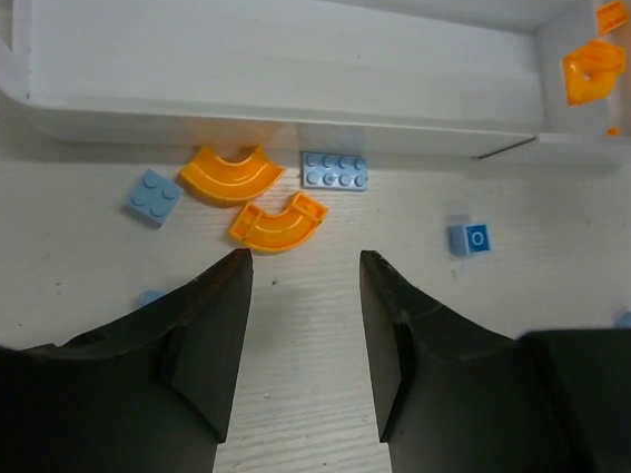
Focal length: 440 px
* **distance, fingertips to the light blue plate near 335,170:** 6.4 cm
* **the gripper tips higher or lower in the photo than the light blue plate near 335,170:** lower
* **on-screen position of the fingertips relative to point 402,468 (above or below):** above
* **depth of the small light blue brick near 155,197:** 16.6 cm
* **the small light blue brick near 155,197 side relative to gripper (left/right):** left
